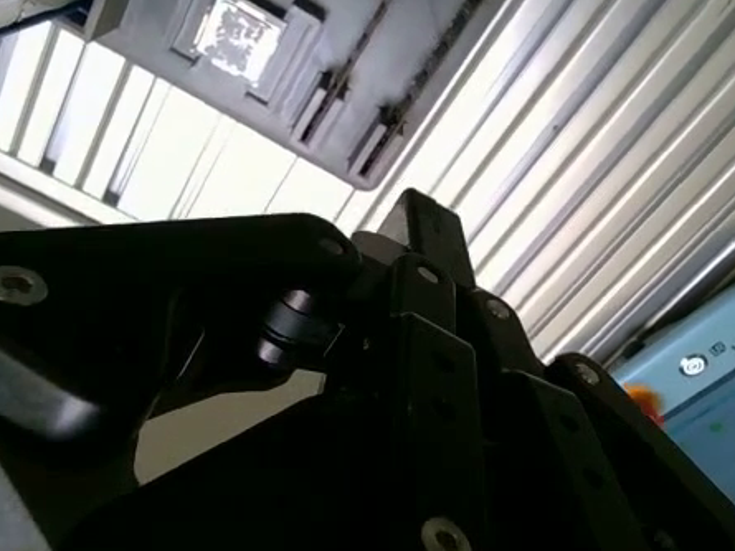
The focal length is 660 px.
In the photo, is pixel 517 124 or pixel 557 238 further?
pixel 557 238

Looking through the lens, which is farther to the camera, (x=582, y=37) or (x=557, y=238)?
(x=557, y=238)

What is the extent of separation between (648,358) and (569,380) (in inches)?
12.65

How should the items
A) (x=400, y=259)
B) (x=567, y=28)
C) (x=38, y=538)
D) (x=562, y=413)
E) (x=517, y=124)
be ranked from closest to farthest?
1. (x=38, y=538)
2. (x=562, y=413)
3. (x=400, y=259)
4. (x=567, y=28)
5. (x=517, y=124)

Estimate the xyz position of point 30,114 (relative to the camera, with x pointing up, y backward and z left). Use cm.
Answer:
(9.1, -36.9, 19.0)

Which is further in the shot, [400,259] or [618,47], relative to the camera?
[618,47]

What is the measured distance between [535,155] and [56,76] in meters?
0.269

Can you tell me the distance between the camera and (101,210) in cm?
40.3

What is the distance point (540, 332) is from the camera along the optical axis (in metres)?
0.436

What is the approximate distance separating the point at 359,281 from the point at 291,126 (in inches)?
10.34

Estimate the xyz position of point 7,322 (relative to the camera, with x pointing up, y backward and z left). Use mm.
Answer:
(-5, -73, 40)

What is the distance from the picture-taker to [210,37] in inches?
12.77

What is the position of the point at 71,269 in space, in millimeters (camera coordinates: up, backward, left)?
(1, -83, 37)

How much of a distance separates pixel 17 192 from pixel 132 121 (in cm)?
9.2

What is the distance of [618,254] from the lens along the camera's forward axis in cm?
40.0

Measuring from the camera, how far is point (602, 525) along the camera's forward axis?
72 mm

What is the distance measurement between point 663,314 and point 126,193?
1.142 ft

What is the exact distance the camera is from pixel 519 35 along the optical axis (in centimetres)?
33.2

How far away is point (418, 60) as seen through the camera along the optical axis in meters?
0.335

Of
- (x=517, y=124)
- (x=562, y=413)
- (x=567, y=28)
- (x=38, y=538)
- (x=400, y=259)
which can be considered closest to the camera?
(x=38, y=538)

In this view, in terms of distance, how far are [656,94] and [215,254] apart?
322mm

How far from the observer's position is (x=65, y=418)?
0.072m

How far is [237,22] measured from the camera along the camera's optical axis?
0.320 m
